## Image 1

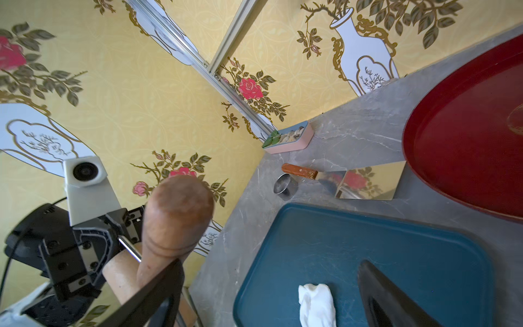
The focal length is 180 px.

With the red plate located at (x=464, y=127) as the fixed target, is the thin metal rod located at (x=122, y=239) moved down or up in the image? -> up
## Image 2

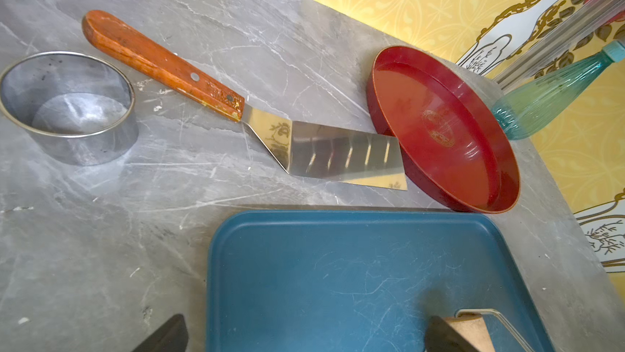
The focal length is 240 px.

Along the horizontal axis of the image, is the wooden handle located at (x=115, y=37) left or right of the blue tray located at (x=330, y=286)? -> left
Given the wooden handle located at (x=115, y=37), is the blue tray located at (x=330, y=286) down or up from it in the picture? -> down
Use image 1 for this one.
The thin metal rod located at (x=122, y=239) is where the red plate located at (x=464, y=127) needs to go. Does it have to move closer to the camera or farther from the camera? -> closer
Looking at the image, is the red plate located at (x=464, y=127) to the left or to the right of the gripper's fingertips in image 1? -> right
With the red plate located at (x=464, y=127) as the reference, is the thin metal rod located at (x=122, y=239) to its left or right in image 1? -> left
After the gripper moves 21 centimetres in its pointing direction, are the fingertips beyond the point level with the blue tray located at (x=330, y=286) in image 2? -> yes
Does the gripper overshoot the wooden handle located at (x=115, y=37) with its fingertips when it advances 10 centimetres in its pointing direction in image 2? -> no
